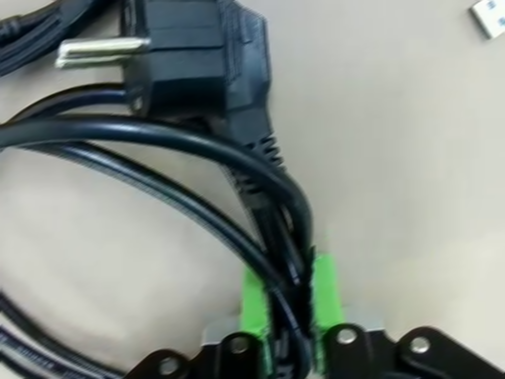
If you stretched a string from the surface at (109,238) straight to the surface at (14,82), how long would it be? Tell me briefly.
Roughly 6.7 centimetres.
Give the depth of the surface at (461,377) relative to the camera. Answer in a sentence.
The depth is 8.9 centimetres.
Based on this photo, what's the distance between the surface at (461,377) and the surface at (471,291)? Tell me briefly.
9.0 centimetres or so.
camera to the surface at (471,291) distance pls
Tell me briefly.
Approximately 16.9 centimetres.
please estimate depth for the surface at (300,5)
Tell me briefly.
Approximately 12.8 centimetres.
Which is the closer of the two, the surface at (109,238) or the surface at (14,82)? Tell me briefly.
The surface at (14,82), by the look of it.
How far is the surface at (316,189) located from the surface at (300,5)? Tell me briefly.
About 6.0 centimetres.
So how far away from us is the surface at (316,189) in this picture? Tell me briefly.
About 15.2 centimetres from the camera.
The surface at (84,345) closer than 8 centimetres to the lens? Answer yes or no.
no
